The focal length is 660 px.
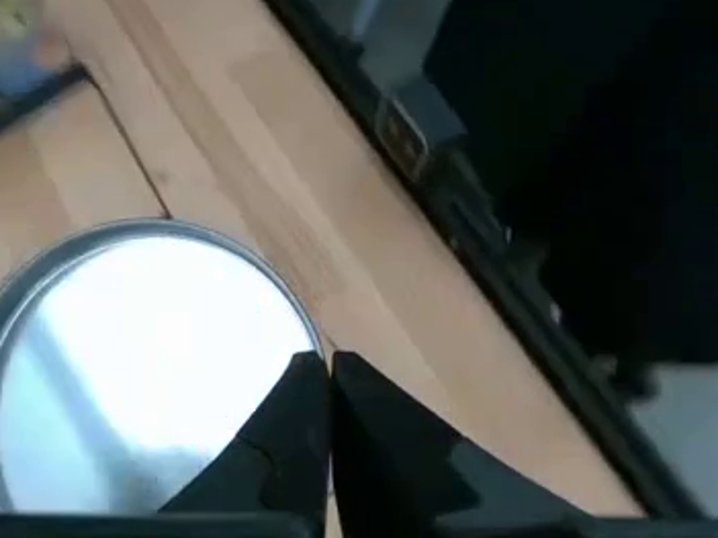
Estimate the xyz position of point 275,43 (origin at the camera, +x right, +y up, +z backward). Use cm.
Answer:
(-5.9, 15.7, -45.7)

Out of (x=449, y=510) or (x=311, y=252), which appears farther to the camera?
(x=311, y=252)

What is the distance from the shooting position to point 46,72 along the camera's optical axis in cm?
42.3

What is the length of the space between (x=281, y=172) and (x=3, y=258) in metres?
0.187

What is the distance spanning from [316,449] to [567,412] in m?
0.337

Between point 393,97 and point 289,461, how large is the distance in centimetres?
33.3

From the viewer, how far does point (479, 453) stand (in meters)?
0.074

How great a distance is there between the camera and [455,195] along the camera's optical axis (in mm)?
402

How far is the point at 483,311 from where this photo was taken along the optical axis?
0.399m

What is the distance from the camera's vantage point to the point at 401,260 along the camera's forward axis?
1.337ft

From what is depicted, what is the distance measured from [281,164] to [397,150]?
76 mm

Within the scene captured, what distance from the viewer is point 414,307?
0.398 meters

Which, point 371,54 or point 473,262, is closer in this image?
point 473,262

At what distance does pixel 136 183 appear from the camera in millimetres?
417

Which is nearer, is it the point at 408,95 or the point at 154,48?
the point at 408,95

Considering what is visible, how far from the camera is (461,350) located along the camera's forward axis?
1.282 feet

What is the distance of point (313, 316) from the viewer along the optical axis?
1.290ft

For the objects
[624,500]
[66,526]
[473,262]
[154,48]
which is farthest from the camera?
[154,48]

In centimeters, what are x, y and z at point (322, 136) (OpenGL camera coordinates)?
(-2.5, 8.7, -43.4)

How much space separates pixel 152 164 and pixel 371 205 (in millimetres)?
145

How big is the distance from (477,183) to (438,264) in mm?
56

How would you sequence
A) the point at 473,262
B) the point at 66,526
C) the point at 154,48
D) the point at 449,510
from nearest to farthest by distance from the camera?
the point at 66,526 < the point at 449,510 < the point at 473,262 < the point at 154,48

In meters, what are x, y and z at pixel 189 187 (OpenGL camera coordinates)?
(-0.110, 0.053, -0.417)
